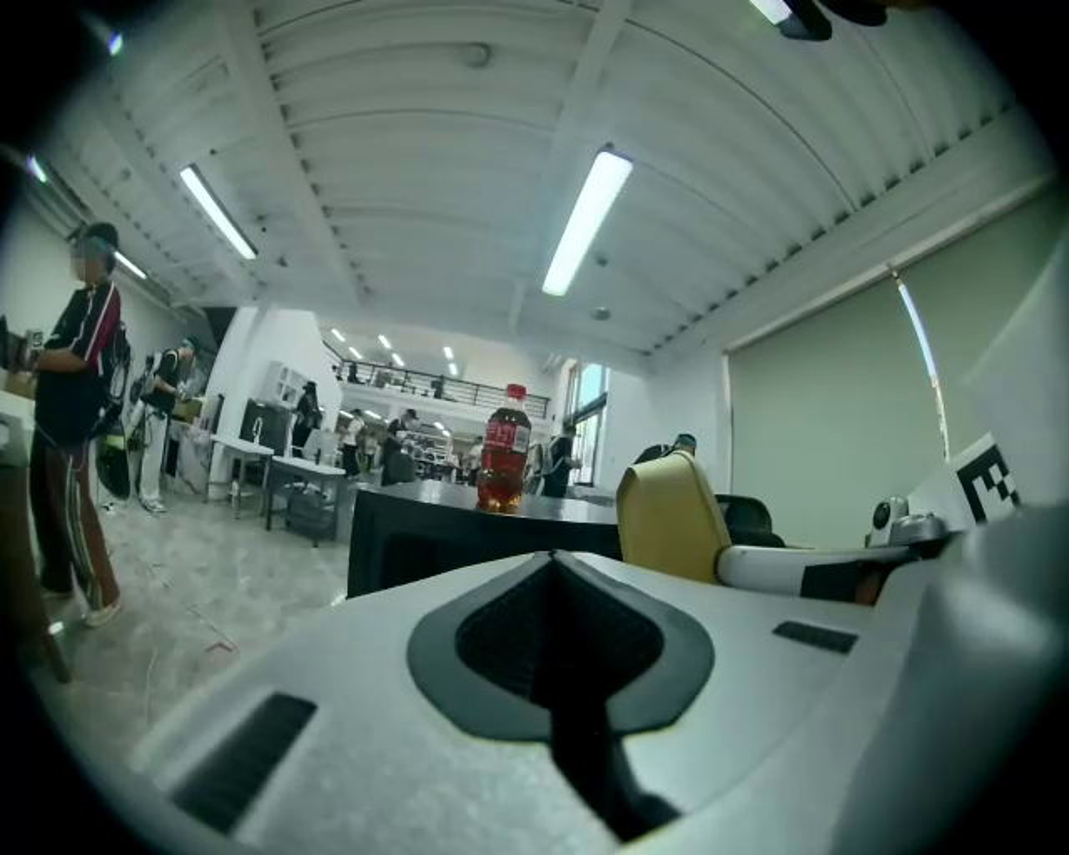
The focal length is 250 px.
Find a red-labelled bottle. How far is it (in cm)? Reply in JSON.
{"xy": [503, 453], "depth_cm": 29.3}
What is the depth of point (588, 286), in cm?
221.8
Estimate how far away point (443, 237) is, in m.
1.778
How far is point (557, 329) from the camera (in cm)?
295.8
